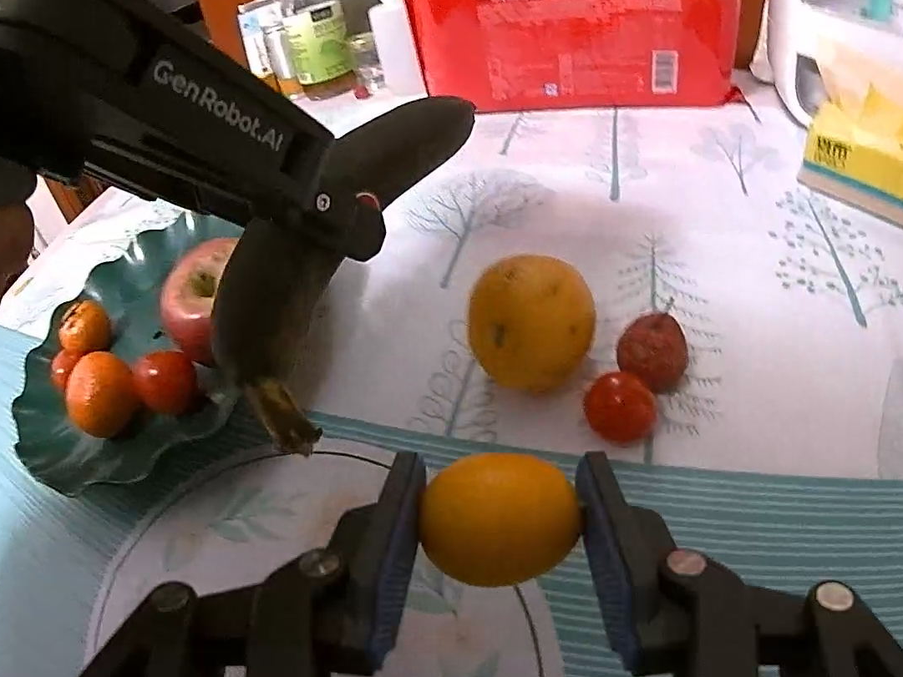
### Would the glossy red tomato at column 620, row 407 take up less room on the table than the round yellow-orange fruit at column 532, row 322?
yes

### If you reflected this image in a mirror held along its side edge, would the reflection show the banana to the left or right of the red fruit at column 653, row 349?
right

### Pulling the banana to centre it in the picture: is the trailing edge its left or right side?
left

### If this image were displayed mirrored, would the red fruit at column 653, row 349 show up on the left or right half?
left

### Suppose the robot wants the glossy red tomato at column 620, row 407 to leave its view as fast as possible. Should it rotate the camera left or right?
left

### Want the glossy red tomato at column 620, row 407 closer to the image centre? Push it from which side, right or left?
right

